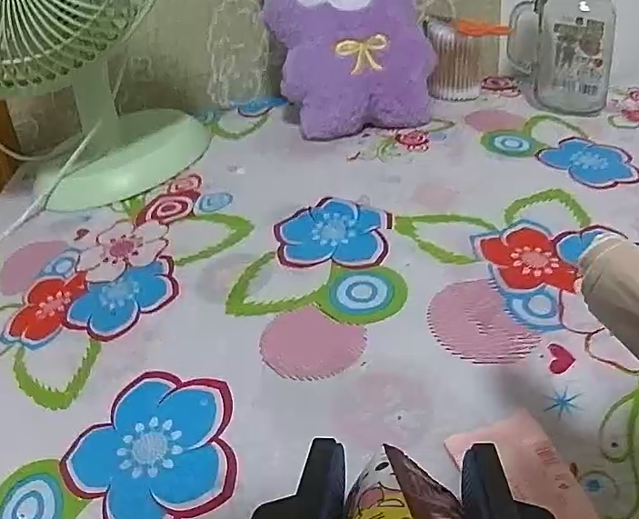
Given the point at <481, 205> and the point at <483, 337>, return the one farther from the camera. point at <481, 205>
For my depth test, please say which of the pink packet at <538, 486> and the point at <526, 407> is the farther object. point at <526, 407>
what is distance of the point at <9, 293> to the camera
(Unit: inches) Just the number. 13.8
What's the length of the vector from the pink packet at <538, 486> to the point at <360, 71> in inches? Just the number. 14.4
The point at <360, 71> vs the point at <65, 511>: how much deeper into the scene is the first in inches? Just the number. 9.6
